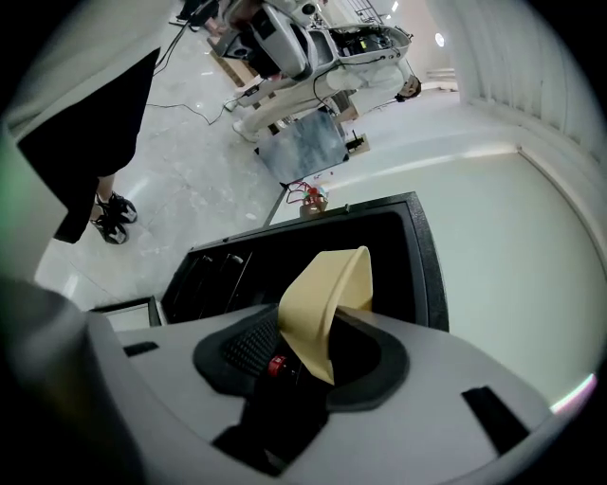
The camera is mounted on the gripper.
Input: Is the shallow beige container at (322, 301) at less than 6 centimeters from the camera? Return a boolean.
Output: false
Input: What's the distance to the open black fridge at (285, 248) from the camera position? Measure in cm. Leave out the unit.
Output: 33.0
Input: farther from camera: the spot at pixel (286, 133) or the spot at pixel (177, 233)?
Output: spot at pixel (286, 133)
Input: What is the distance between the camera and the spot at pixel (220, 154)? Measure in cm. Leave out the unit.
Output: 98.0
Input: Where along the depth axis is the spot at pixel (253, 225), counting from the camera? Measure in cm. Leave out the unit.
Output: 122.1
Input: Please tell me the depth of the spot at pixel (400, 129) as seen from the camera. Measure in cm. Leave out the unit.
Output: 112.1
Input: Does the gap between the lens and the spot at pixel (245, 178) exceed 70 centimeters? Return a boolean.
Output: true
